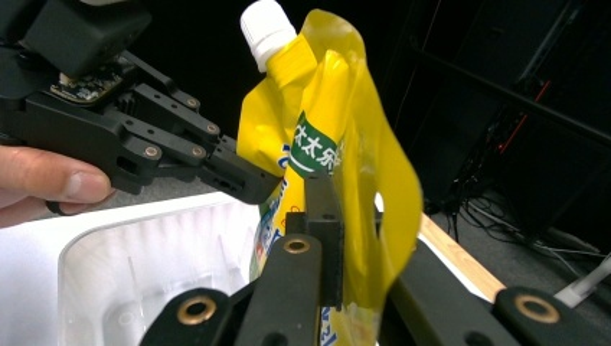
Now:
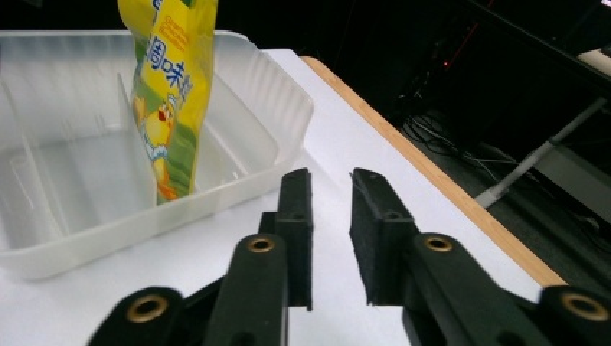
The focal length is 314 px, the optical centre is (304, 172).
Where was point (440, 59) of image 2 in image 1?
[494, 143]
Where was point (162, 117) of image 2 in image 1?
hidden
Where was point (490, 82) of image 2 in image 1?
[554, 167]
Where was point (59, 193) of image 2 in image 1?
out of view
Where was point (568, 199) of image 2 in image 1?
out of view
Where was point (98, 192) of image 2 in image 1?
out of view
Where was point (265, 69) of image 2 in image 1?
hidden
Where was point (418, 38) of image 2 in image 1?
[471, 126]
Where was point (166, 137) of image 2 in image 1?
hidden
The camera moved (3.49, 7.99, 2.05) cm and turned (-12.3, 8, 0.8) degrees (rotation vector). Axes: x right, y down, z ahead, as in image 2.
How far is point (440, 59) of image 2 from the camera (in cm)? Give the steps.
Same point in image 1: (494, 143)
Lens distortion: small
With the camera's turn undone = (494, 143) rotated by (12.3, -8, -0.8) degrees = (444, 75)
Shift in y = 75 - 59 = 16 px
Pixels from centre = 75 - 172 = -97 px
Depth = (focal length * move down - pixels from centre * move ahead) / shift = (314 * 7.99 - (-97) * 2.05) / 16 = (2508.86 - (-198.85)) / 16 = 2707.71 / 16 = 169.2 cm
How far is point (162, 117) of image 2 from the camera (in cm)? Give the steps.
Same point in image 1: hidden, so can't triangulate
Depth ~ 20.7 cm
